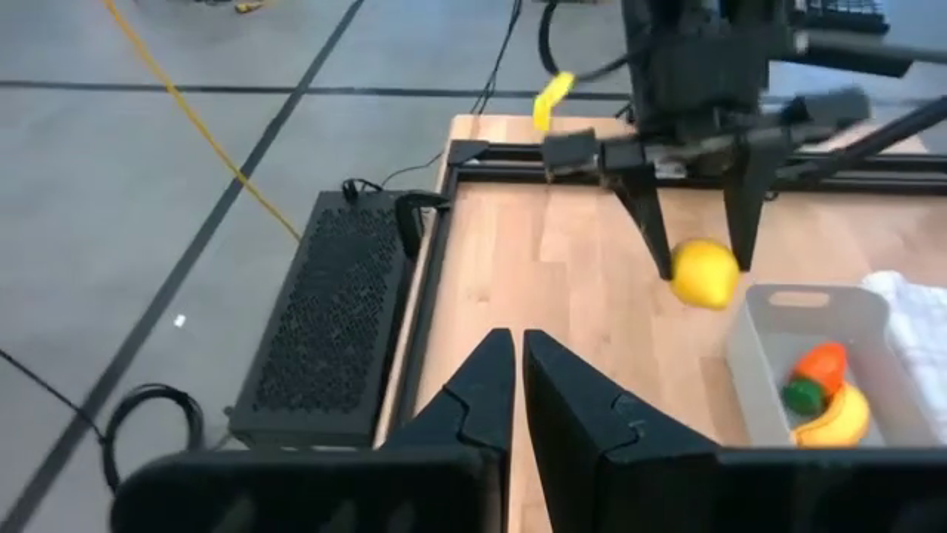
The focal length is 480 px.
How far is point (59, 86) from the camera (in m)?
2.77
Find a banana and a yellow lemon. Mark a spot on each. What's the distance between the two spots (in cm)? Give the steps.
Banana: pixel (836, 430), depth ≈ 43.2 cm
Yellow lemon: pixel (705, 271), depth ≈ 28.9 cm
Gap in the image plane ≈ 23.9 cm
Depth gap = 43.2 − 28.9 = 14.3 cm
Total distance = √(gap in the image plane² + depth gap²) = √(23.9² + 14.3²) = 27.9 cm
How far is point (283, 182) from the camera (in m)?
2.12
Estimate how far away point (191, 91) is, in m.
2.67
